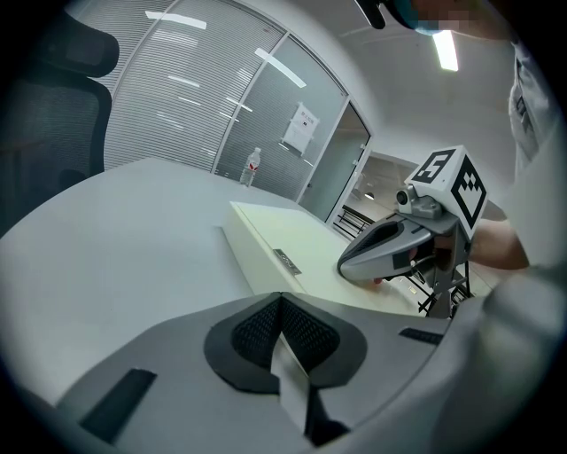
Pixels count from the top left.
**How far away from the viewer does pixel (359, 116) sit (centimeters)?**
154.4

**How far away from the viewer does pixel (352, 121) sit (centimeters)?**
161.4

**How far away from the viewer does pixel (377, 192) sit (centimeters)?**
441.2

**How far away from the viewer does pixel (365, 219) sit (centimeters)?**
217.3

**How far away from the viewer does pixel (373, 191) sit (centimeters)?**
450.6

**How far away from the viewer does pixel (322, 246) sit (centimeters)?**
20.8

